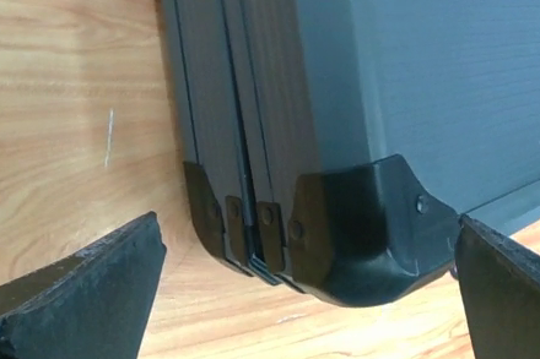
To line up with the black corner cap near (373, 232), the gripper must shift right.
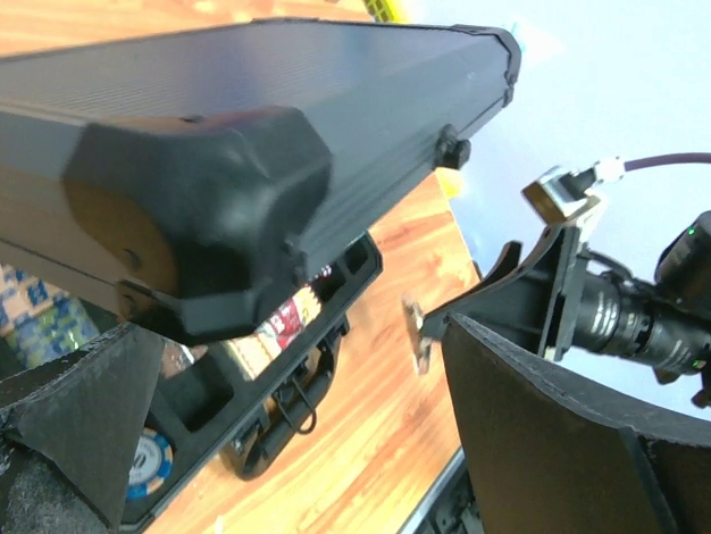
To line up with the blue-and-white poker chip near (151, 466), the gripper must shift left.
